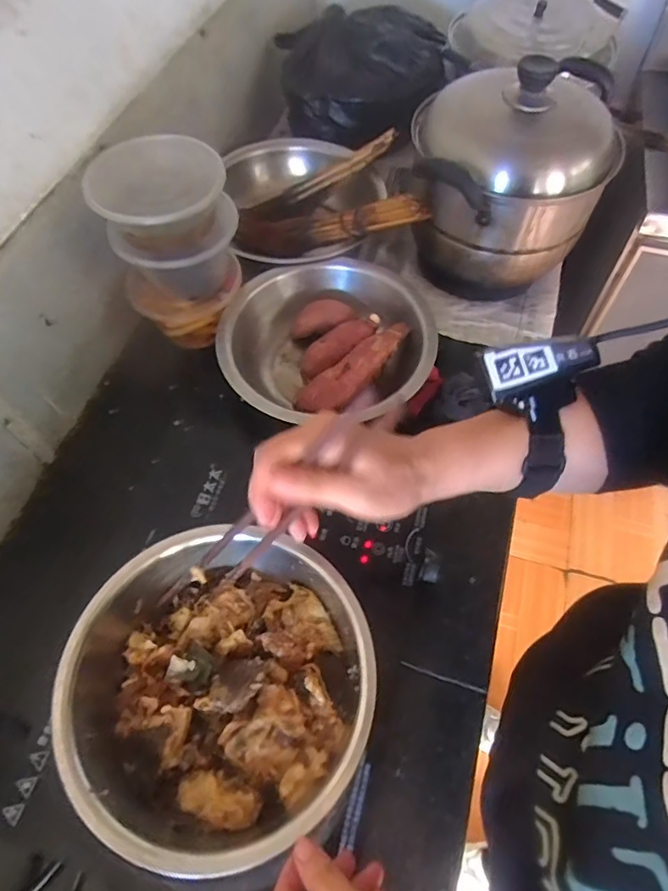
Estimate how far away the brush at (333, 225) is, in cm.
74.9
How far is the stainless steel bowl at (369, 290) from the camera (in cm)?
66.9
